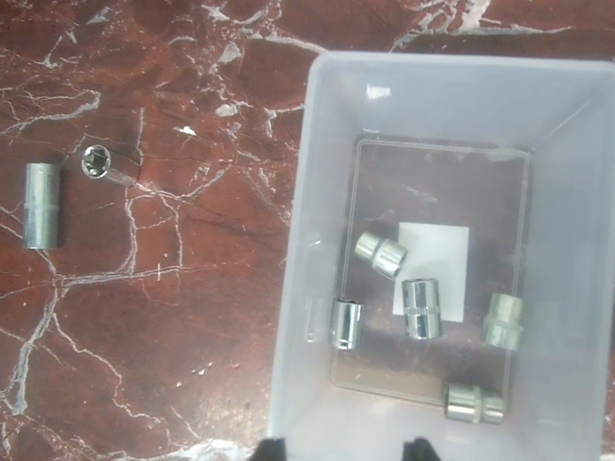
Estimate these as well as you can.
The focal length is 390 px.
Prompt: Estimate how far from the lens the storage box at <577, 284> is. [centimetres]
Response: 13.4

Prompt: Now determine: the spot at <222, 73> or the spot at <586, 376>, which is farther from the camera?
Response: spot at <222, 73>

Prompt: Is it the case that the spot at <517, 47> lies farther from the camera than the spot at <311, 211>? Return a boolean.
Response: True

